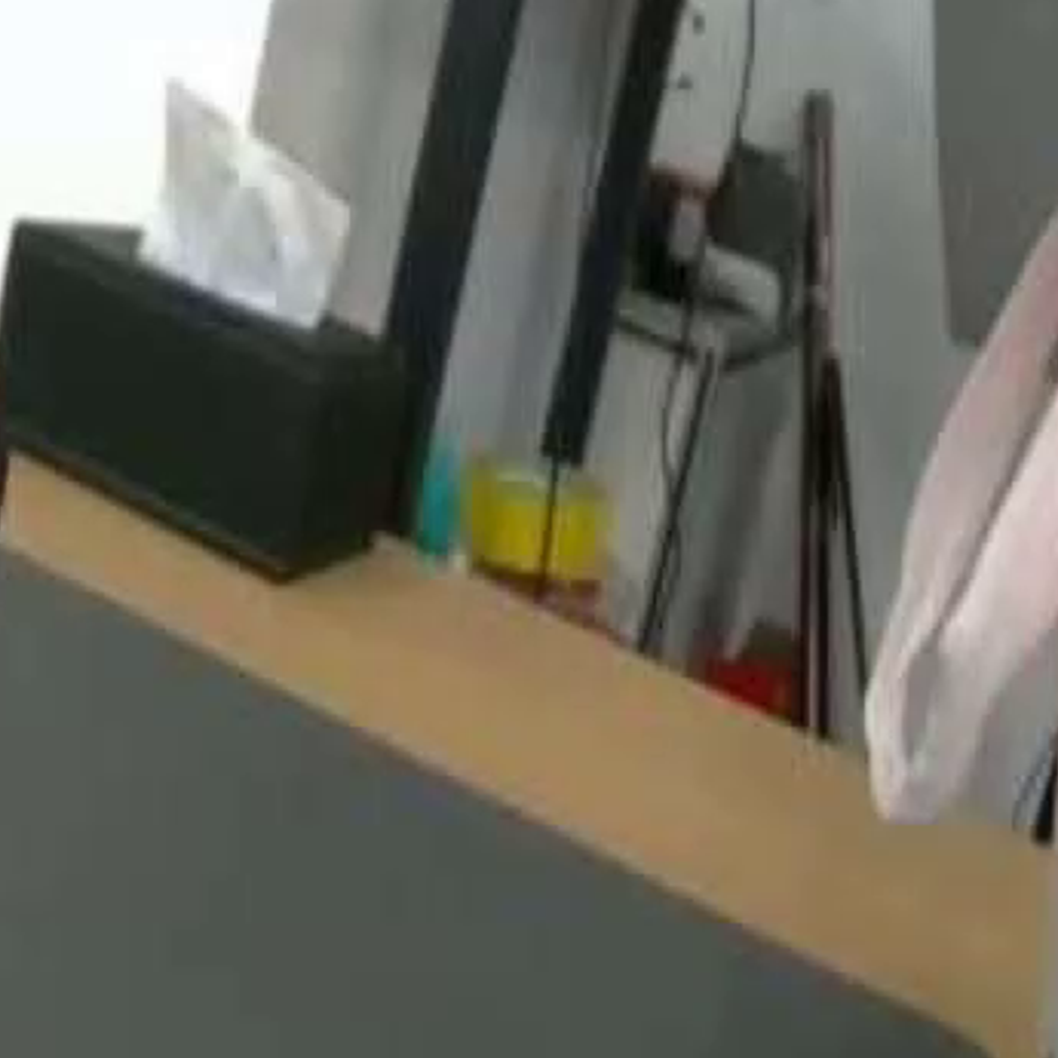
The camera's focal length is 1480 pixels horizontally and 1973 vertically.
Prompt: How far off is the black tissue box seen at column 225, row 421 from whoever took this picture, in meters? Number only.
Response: 0.789

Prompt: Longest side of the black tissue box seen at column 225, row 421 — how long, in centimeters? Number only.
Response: 23.4

